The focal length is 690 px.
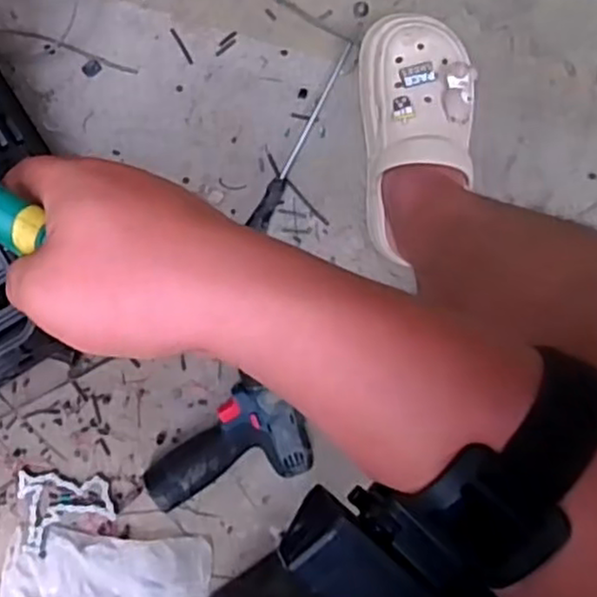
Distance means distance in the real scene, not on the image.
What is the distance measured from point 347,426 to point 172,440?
0.65 metres

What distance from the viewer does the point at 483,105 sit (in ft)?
2.84

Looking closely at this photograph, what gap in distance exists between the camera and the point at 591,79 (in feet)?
2.88

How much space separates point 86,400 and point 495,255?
1.821 ft

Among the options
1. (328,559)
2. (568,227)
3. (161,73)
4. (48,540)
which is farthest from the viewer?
(48,540)

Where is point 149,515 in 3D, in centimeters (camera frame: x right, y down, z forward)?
(-19.1, 26.2, 88.6)

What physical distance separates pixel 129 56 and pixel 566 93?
523 mm

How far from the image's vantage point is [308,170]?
81.9cm

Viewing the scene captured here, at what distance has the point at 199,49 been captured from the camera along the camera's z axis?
757 millimetres

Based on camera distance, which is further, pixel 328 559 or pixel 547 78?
pixel 547 78

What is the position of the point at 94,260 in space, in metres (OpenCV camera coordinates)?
(-0.072, -0.014, 0.236)

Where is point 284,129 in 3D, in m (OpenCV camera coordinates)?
(-0.019, -0.201, 0.800)

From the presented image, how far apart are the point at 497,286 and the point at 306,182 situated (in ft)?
1.45

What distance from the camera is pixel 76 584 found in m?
0.88

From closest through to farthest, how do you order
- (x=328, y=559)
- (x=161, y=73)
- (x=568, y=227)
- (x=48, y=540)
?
(x=328, y=559), (x=568, y=227), (x=161, y=73), (x=48, y=540)

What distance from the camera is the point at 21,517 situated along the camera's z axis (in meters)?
0.85

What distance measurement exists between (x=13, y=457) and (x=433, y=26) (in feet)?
2.29

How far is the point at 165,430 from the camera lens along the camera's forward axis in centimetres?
85.9

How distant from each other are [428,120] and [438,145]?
28mm

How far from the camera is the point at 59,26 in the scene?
712 millimetres

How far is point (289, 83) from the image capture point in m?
0.79

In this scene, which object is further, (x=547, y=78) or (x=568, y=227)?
(x=547, y=78)

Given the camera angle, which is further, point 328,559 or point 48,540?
point 48,540
